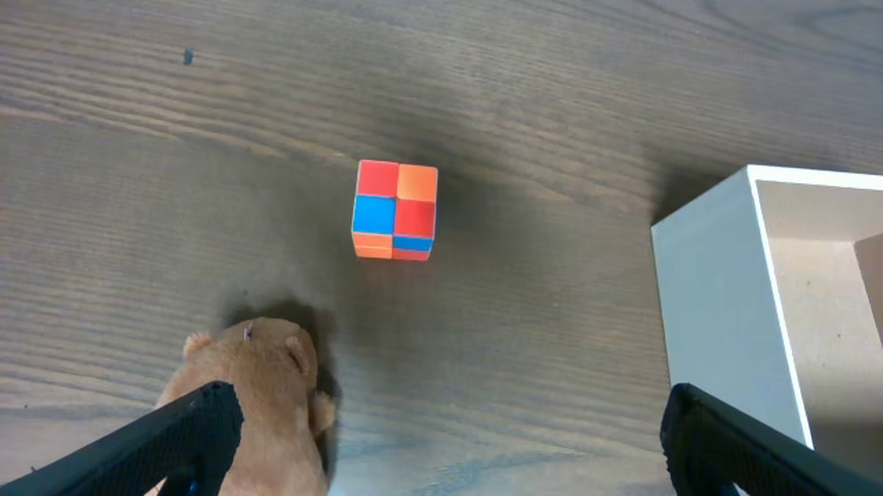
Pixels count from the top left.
### Would a person carrying the brown plush toy over to the cube located at (396,186) have to move it toward the right or the left side of the photo?
Right

### For the cube located at (396,186) to reach the brown plush toy, which vertical direction in the image does it need to move?
Down

